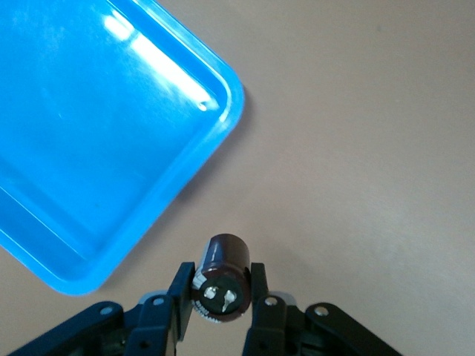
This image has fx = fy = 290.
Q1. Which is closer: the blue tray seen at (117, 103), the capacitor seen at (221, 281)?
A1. the capacitor

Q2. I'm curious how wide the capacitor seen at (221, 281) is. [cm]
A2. 2.7cm

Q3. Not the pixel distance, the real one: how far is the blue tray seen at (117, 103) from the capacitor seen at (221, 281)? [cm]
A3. 21.5cm

